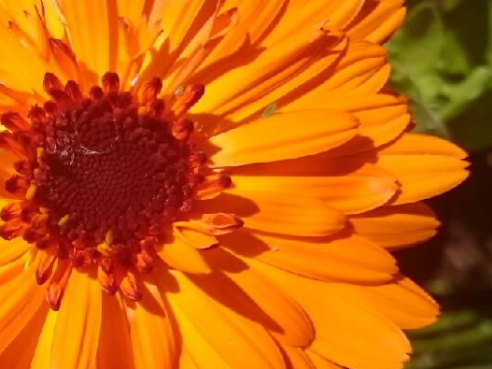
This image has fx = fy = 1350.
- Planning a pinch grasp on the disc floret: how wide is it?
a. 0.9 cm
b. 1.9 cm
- b. 1.9 cm
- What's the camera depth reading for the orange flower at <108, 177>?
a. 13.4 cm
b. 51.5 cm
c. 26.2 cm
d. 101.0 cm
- a. 13.4 cm
